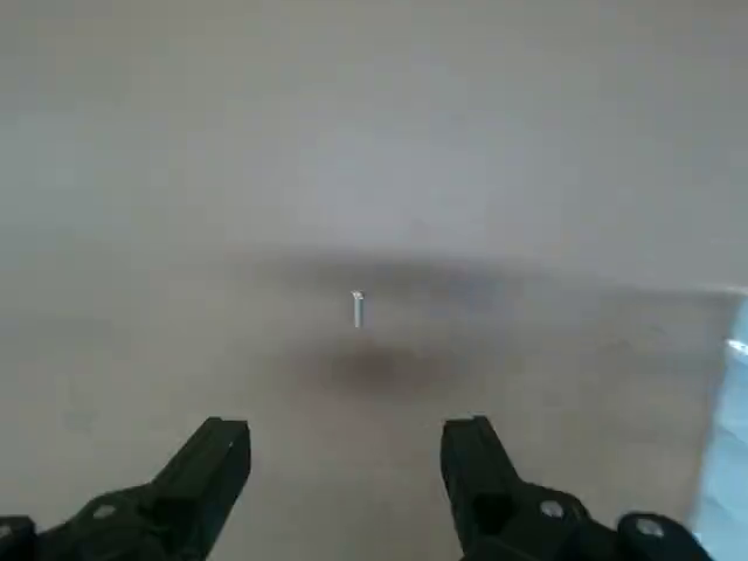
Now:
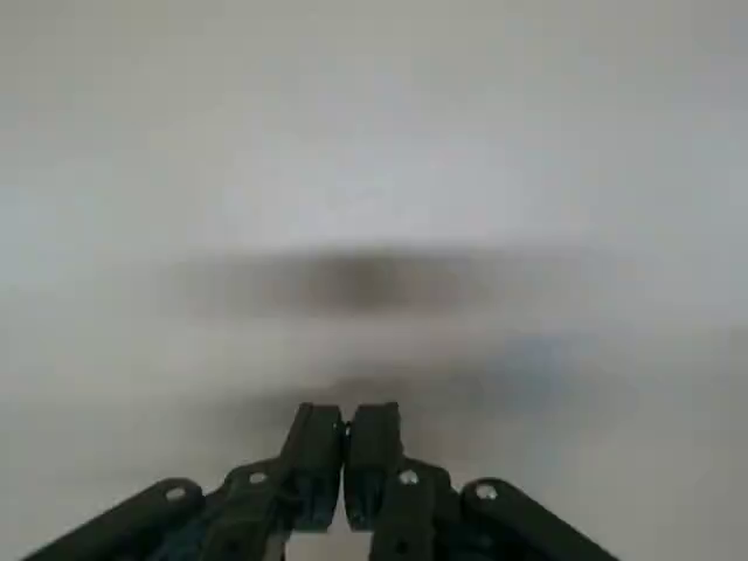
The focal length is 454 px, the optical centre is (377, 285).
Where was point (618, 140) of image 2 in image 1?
[536, 167]
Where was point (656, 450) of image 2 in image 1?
[534, 345]
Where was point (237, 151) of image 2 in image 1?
[324, 145]
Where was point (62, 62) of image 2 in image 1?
[236, 83]
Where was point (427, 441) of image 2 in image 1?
[406, 321]
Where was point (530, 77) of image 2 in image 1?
[491, 126]
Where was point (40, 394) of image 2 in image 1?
[195, 265]
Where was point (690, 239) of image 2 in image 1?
[569, 228]
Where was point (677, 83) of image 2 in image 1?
[573, 140]
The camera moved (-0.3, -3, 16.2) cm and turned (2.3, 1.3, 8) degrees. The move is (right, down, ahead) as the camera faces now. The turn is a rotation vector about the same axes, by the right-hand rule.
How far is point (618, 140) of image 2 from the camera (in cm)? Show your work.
Match in image 1: (536, 167)
Lens distortion: small
Without the rotation = (536, 167) rotated by (-2.3, -1.3, -8) degrees = (507, 167)
Shift in x = 507 - 618 = -111 px
Pixels from centre = 507 - 377 = 130 px
Depth = (focal length × move right - pixels from centre × move ahead) / shift = (454 × (-0.3) - 130 × 16.2) / (-111) = (-136.2 - 2106) / (-111) = -2242.2 / (-111) = 20.2 cm
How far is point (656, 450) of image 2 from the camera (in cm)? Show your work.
Match in image 1: (534, 345)
Lens distortion: small
Without the rotation = (534, 345) rotated by (-2.3, -1.3, -8) degrees = (531, 341)
Shift in x = 531 - 656 = -125 px
Pixels from centre = 531 - 377 = 154 px
Depth = (focal length × move right - pixels from centre × move ahead) / shift = (454 × (-0.3) - 154 × 16.2) / (-125) = (-136.2 - 2494.8) / (-125) = -2631 / (-125) = 21.0 cm
